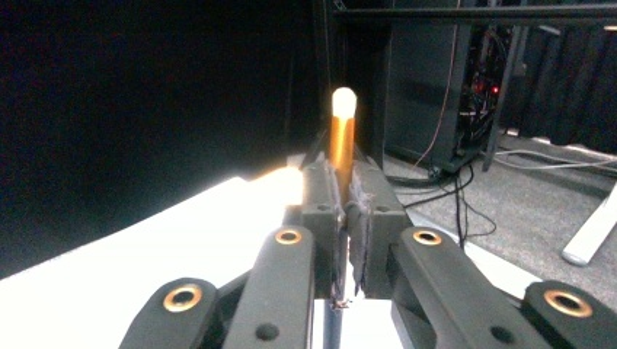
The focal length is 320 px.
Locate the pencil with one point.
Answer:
(342, 134)

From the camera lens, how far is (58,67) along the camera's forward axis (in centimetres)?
64.5

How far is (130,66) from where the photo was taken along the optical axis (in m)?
0.731

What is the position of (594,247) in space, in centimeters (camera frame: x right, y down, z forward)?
(99.2, 25.6, 108.8)

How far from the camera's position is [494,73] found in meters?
1.638

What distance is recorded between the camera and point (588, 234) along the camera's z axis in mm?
1140

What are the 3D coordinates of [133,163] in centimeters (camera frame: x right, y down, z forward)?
(-44.2, -2.7, 79.6)

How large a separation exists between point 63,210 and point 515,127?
2195 millimetres

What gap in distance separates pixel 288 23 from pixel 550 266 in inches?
48.28

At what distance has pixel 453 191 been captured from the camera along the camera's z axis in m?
1.493

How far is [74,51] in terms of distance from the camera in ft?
2.149

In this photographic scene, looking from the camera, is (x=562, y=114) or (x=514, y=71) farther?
(x=562, y=114)

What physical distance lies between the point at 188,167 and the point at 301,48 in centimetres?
58.6

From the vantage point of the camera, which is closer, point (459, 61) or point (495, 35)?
point (459, 61)

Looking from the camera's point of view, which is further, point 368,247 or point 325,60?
point 325,60

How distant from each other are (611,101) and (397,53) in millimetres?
1091

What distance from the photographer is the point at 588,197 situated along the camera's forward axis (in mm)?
1379

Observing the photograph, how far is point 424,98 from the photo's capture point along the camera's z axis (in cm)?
142.6
